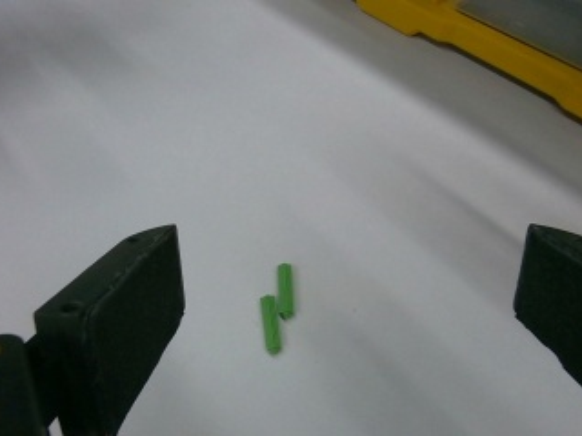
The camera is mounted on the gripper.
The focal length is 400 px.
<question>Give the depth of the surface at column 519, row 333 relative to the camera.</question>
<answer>~166 millimetres.</answer>
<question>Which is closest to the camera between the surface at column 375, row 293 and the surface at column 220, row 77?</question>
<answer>The surface at column 375, row 293.</answer>
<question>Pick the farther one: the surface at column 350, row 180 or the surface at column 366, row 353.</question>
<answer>The surface at column 350, row 180.</answer>
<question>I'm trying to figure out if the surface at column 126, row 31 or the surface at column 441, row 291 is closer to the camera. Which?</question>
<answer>The surface at column 441, row 291.</answer>
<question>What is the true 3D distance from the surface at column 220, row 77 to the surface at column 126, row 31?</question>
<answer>~97 millimetres.</answer>
